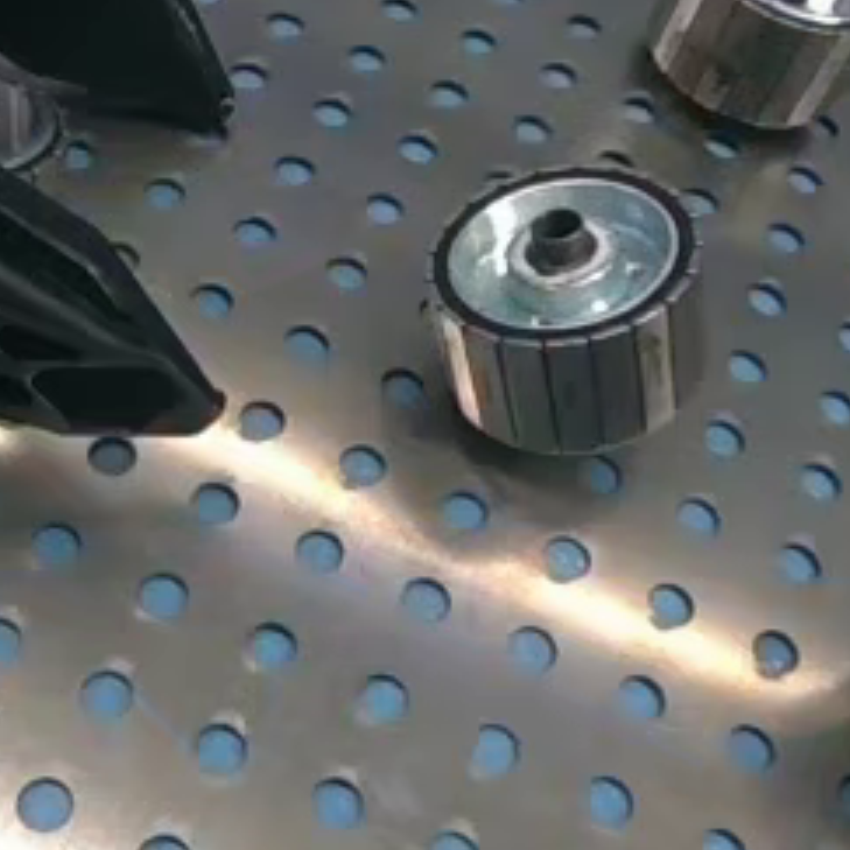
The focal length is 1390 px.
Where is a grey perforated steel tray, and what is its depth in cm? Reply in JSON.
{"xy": [425, 760], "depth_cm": 17.5}
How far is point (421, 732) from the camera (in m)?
0.177
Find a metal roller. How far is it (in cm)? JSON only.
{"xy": [564, 274], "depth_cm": 18.6}
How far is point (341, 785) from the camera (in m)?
0.172
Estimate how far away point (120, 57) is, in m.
0.216
